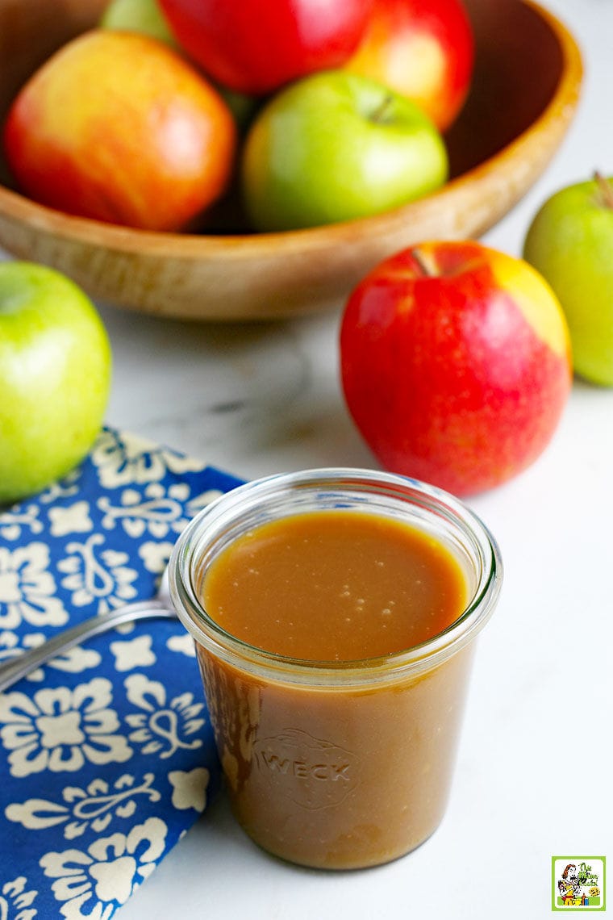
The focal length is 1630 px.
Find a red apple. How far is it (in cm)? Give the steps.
Pixel: (456, 363)
Endpoints: (428, 244), (483, 488)
Size in pixels = √((483 - 428)² + (488 - 244)²) = 250 px
True size ≈ 8.4 cm
Depth = focal length · true size / size in pixels = 1630 · 8.4 / 250 = 54.8 cm
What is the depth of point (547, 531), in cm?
55.1
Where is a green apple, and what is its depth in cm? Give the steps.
Pixel: (337, 152)
Endpoints: (242, 171), (439, 135)
Size in pixels = √((439 - 242)² + (171 - 135)²) = 200 px
True size ≈ 7.6 cm
Depth = focal length · true size / size in pixels = 1630 · 7.6 / 200 = 61.9 cm
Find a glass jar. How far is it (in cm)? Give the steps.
Pixel: (337, 714)
Endpoints: (335, 468), (340, 866)
Size in pixels = √((340 - 335)² + (866 - 468)²) = 398 px
True size ≈ 10.4 cm
Depth = focal length · true size / size in pixels = 1630 · 10.4 / 398 = 42.6 cm
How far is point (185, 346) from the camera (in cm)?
66.2
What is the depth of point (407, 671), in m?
0.405
